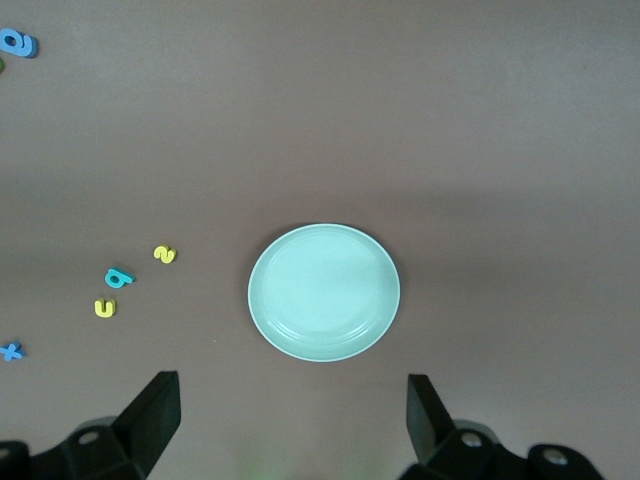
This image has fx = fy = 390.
Robot, how far forward along the approach axis is the blue plate at column 325, row 282 from your fingertips? A rough figure will do.

The blue plate at column 325, row 282: 0.35 m.

Could you work out how far sideways the hand has to go to line up with the blue plate at column 325, row 282? A rough figure will do.

I'd say 0.02 m right.

